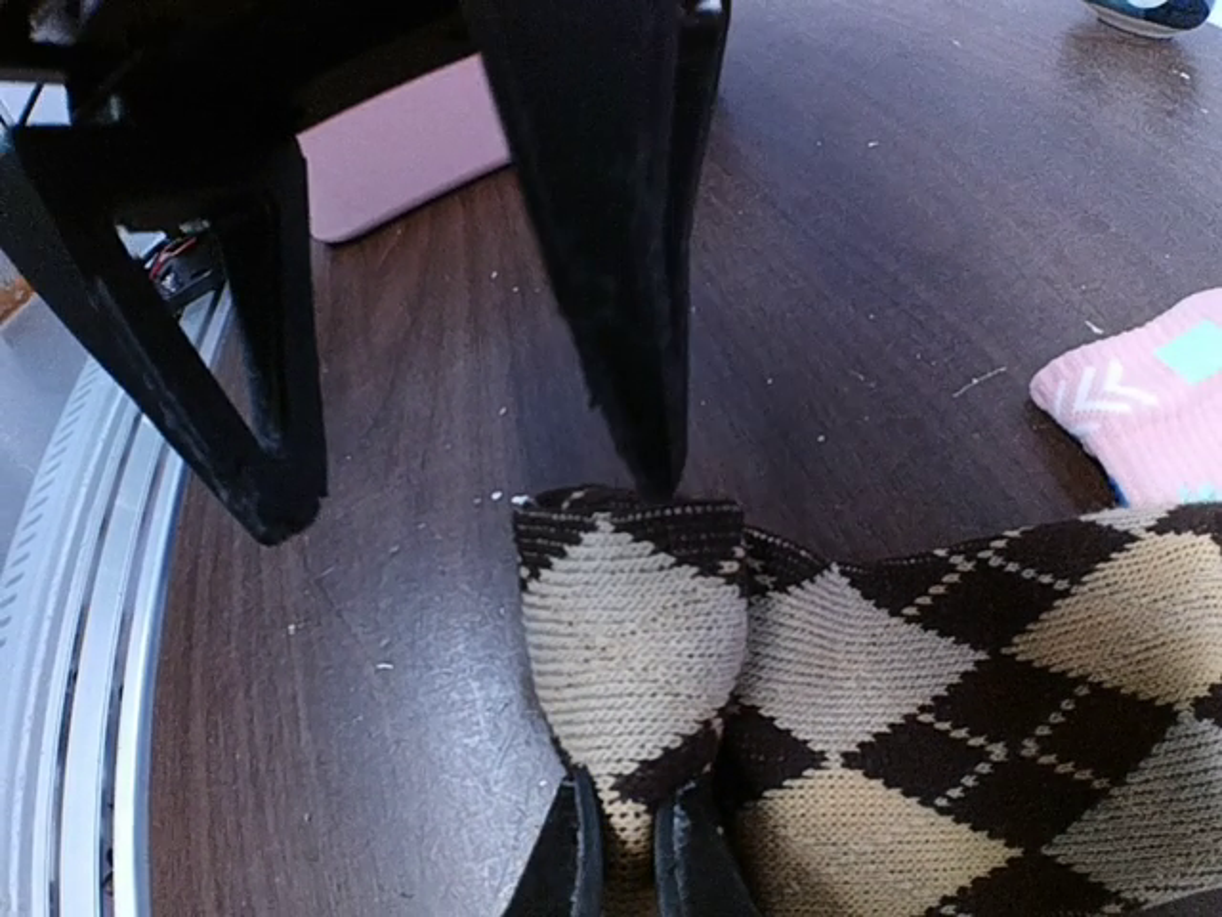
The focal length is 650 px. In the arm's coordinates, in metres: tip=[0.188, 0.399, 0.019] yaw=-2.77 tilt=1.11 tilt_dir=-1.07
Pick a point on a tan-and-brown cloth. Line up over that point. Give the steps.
Tan-and-brown cloth: at (650, 631)
Where the gripper would land: (631, 801)
Gap right in the picture ≈ 0.008 m
Gap up in the picture ≈ 0.020 m
Picture right, in the arm's axes = (cos(yaw), sin(yaw)) = (cos(-2.77), sin(-2.77)) = (-0.932, -0.363)
Picture up, in the arm's axes = (-sin(yaw), cos(yaw)) = (0.363, -0.932)
Move = gap right × picture right + gap up × picture up = 0.008 × (-0.932, -0.363) + 0.020 × (0.363, -0.932) = (0.000, -0.022) m
Goal = tip + move = (0.188, 0.399) + (0.000, -0.022) = (0.188, 0.377) m
Distance to move = √(0.000² + (-0.022)²) = 0.022 m
Lined up before the move (within 0.02 m)? 0.022 ≥ 0.02, so no
